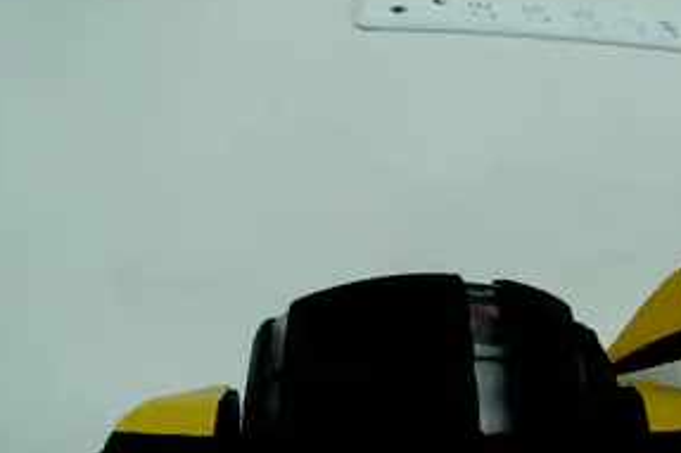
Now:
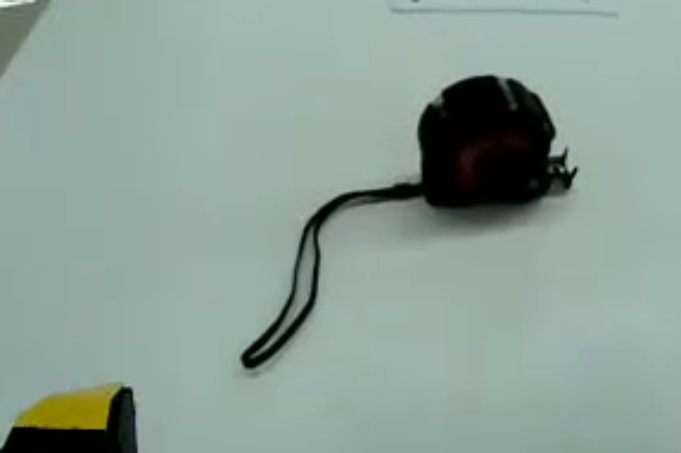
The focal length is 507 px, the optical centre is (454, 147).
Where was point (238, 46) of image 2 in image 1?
[96, 75]
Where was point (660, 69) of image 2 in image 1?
out of view
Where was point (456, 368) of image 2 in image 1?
out of view
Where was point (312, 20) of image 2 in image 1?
[220, 35]
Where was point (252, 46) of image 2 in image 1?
[114, 76]
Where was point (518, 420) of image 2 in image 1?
out of view
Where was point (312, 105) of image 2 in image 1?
[146, 205]
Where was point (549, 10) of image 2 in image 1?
[612, 41]
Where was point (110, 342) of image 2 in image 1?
out of view
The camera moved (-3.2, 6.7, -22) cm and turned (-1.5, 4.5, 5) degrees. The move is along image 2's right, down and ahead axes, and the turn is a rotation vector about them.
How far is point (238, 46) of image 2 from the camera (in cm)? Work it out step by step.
In image 1: (96, 75)
Lens distortion: too large to triangulate
Depth by eye ≈ 45.1 cm
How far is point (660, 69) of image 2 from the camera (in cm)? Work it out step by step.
In image 1: out of view, so can't triangulate
Depth by eye ≈ 53.3 cm
